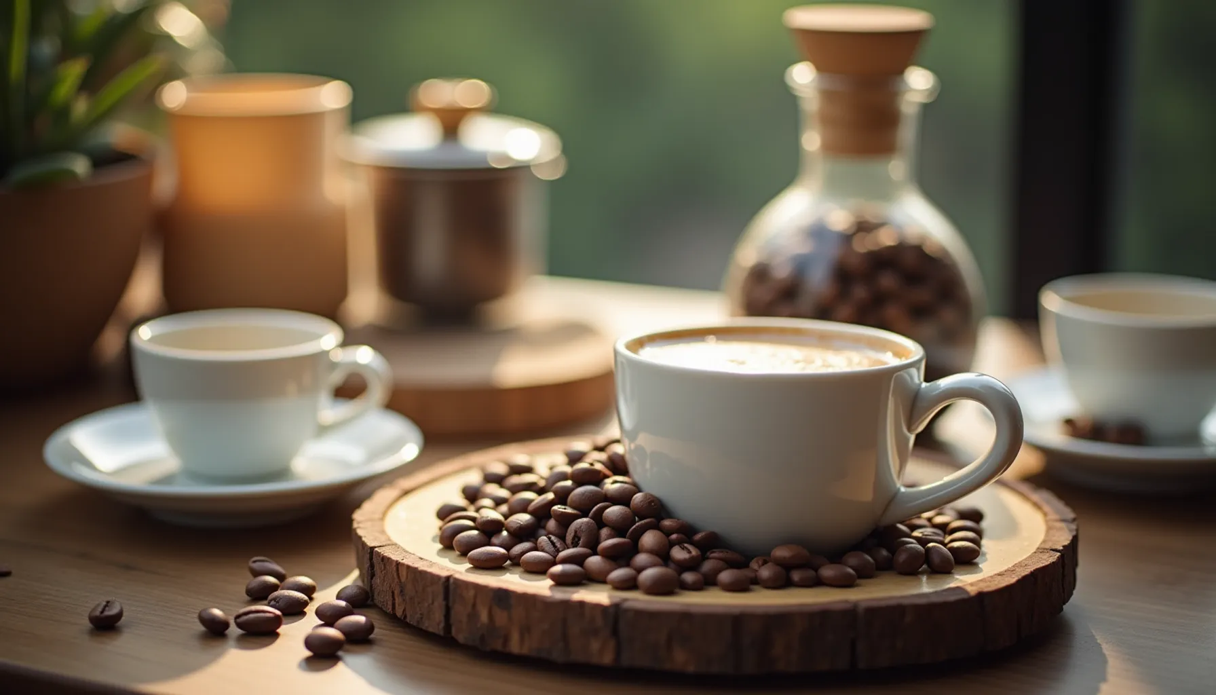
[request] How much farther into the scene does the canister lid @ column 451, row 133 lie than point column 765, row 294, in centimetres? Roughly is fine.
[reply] 12 cm
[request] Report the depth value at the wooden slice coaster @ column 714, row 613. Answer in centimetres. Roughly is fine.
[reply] 56 cm
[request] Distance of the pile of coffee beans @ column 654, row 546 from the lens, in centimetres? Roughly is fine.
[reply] 59 cm
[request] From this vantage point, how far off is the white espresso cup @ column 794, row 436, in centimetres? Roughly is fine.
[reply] 59 cm
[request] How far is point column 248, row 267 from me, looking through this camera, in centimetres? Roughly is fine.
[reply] 85 cm
